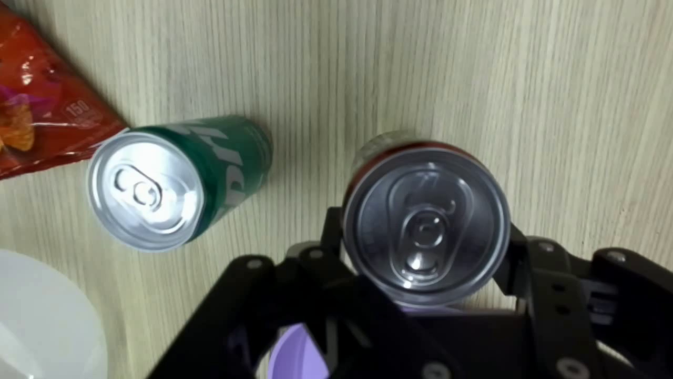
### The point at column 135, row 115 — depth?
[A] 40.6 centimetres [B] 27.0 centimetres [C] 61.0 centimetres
B

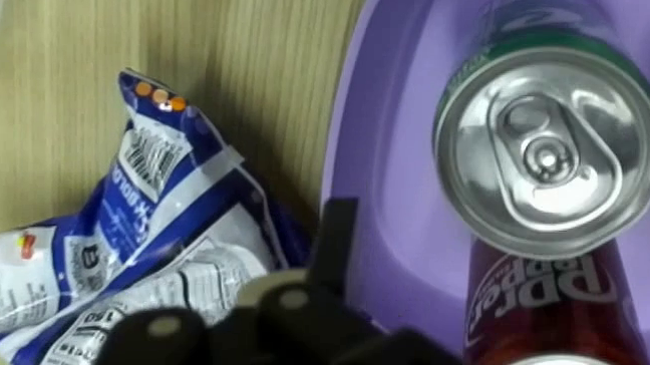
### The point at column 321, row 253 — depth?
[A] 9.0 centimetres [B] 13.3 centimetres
B

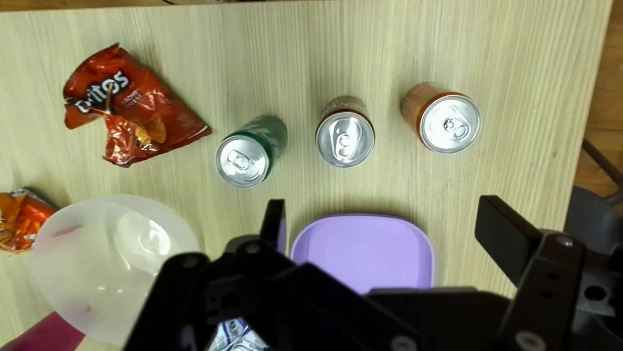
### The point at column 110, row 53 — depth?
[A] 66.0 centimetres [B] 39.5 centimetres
B

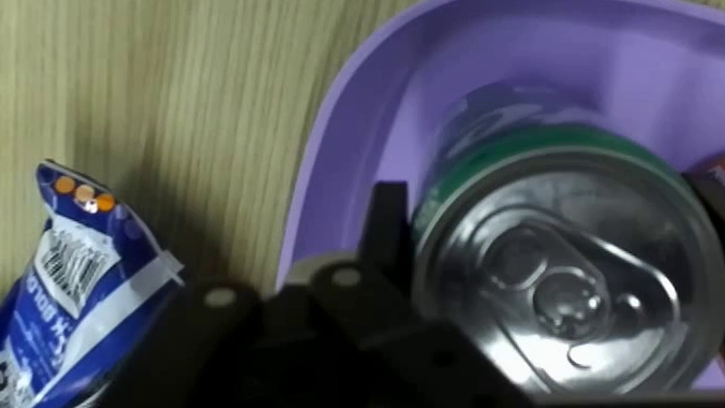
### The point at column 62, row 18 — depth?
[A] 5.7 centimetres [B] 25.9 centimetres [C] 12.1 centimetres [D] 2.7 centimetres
B

